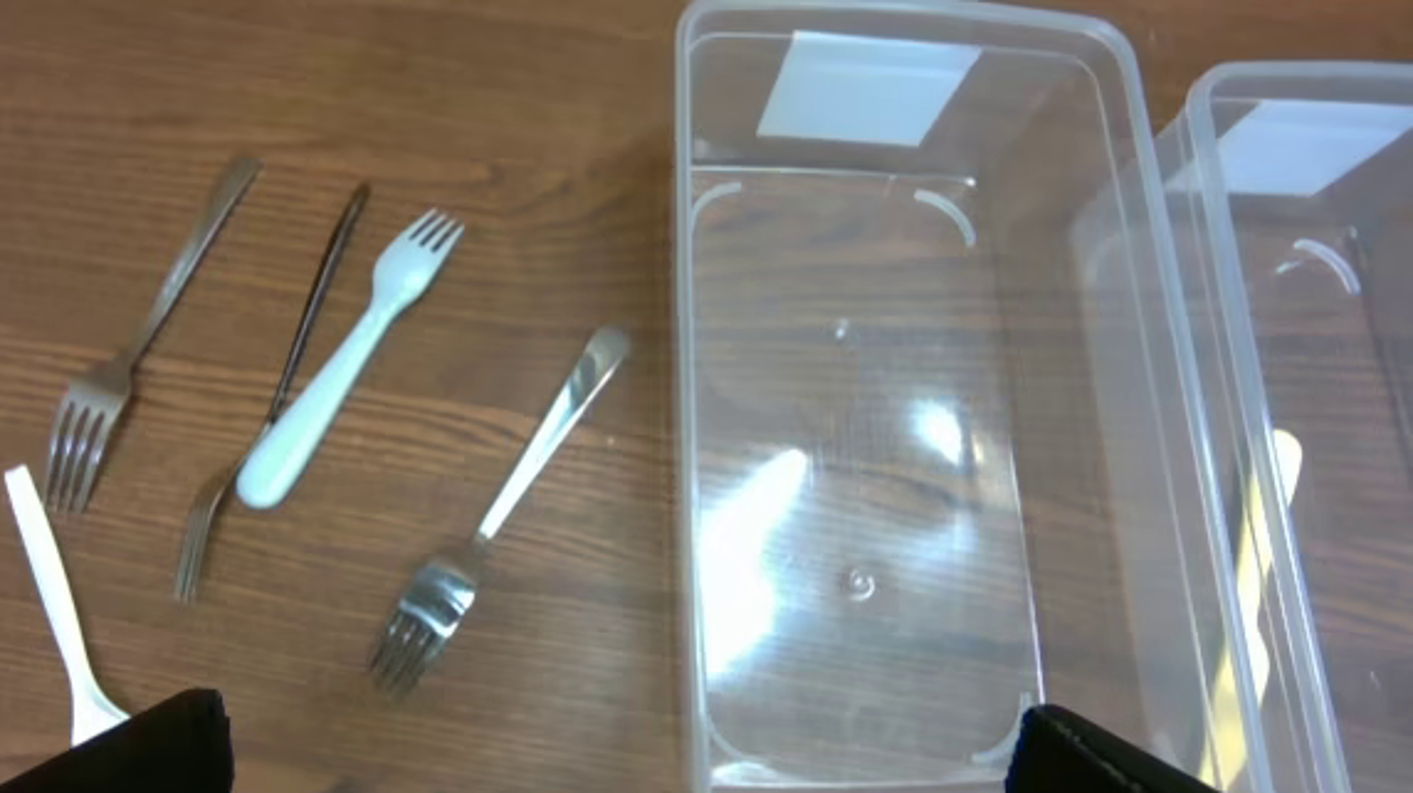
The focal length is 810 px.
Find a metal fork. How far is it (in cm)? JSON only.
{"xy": [438, 594], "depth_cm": 33.7}
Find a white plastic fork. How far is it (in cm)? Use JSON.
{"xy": [411, 260], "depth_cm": 36.9}
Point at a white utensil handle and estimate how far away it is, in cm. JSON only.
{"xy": [285, 448], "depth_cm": 34.4}
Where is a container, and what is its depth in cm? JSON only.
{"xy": [1283, 146], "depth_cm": 36.4}
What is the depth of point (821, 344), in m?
0.38
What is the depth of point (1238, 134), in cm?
35.2
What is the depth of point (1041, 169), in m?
0.37
